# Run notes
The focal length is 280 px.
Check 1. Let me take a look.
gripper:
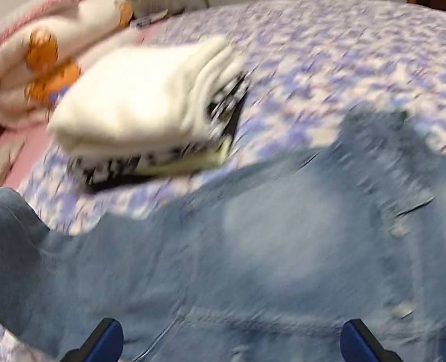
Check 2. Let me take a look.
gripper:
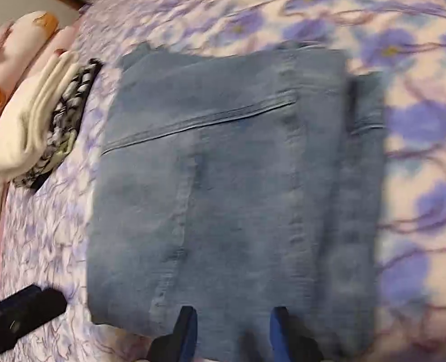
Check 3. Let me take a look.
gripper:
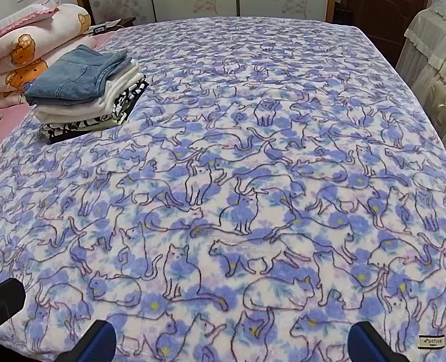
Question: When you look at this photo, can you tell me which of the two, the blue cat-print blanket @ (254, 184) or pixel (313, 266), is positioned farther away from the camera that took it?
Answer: The blue cat-print blanket @ (254, 184)

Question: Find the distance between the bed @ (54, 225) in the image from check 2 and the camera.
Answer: 466 millimeters

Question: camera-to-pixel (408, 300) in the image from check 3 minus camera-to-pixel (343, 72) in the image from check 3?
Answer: -519 millimeters

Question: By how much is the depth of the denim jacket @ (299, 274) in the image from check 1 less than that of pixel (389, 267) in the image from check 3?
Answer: 140 millimeters

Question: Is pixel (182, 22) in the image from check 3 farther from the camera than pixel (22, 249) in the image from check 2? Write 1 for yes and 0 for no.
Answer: 1

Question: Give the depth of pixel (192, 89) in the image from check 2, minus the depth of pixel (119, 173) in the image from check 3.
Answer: -350 millimeters

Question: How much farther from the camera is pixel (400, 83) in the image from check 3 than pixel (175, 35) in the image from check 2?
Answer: 444 millimeters

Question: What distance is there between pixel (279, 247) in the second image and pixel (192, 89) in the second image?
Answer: 172 millimeters

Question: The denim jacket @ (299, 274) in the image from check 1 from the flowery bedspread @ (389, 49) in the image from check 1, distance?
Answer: 644 millimeters

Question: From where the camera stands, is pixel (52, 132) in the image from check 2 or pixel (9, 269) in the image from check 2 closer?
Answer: Pixel (52, 132) in the image from check 2

